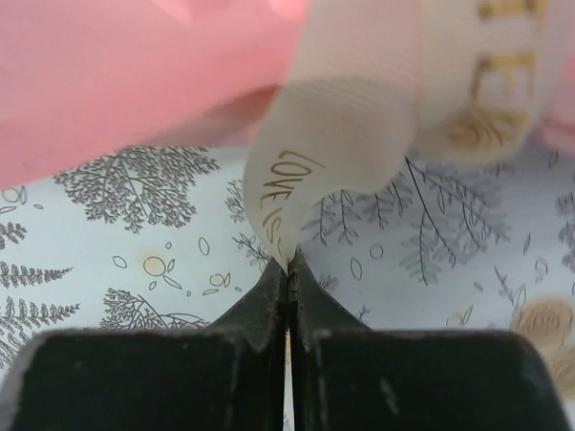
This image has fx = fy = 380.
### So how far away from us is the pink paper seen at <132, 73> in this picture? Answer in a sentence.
It's about 12.1 cm away.

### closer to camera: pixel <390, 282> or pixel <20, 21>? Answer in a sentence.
Pixel <20, 21> is closest.

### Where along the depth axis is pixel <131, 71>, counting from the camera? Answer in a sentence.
It's roughly 12.1 cm from the lens.

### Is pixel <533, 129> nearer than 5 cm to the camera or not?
no

